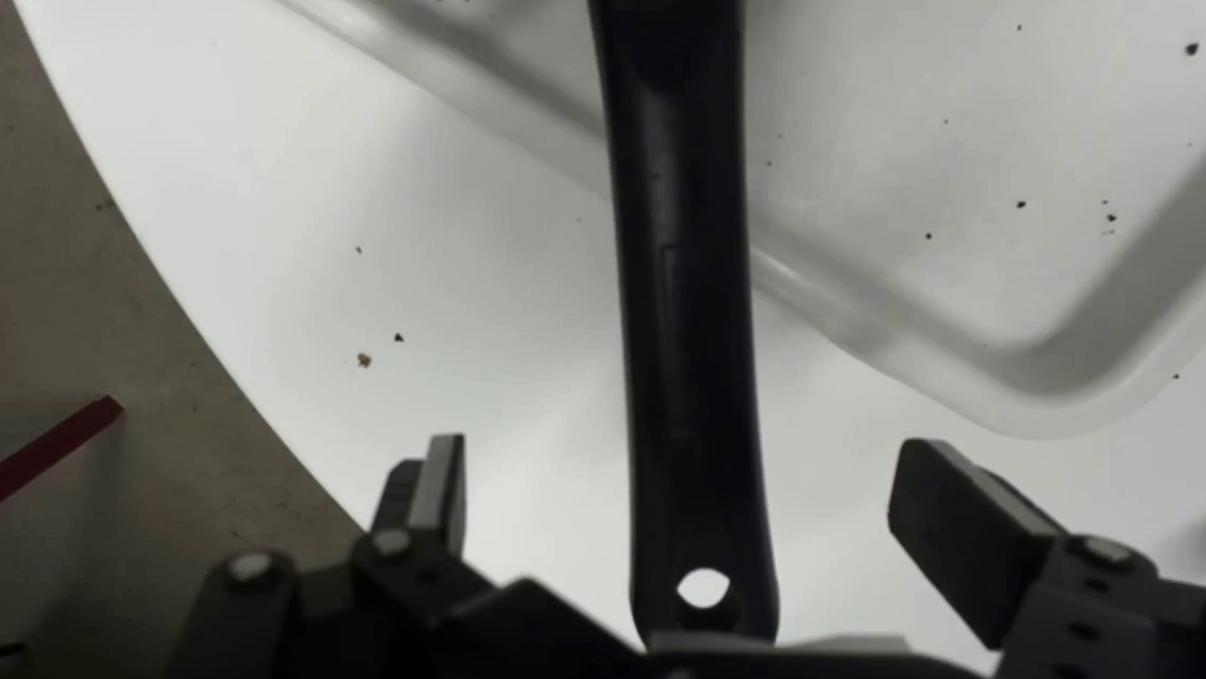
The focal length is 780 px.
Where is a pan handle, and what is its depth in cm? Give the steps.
Pixel: (687, 290)
Edge pixels: (621, 321), (751, 313)
Span in the image = √((751 − 621)² + (321 − 313)²) = 130 px
Actual span ≈ 2.5 cm
Depth = focal length × actual span / span in the image = 780 × 2.5 / 130 = 15.0 cm
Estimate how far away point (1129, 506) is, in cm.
23.2
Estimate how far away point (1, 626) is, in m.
1.331
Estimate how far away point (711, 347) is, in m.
0.149
